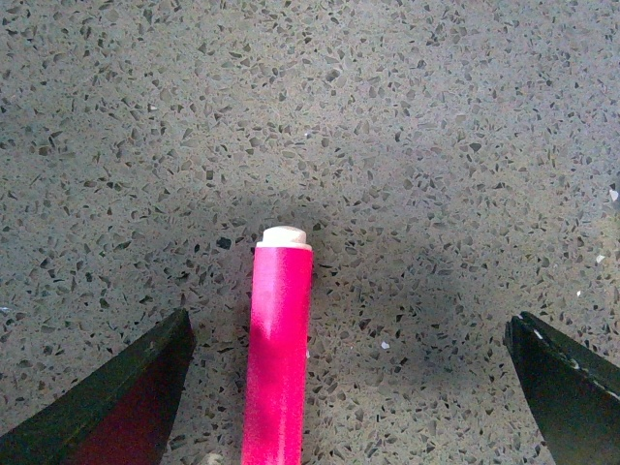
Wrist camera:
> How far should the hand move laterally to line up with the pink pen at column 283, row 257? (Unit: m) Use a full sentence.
Compared with the fingertips, the pink pen at column 283, row 257 sits off to the side by 0.015 meters to the left.
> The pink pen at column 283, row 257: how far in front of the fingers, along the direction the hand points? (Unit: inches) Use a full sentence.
The axial distance from the jaws to the pink pen at column 283, row 257 is 0.2 inches.
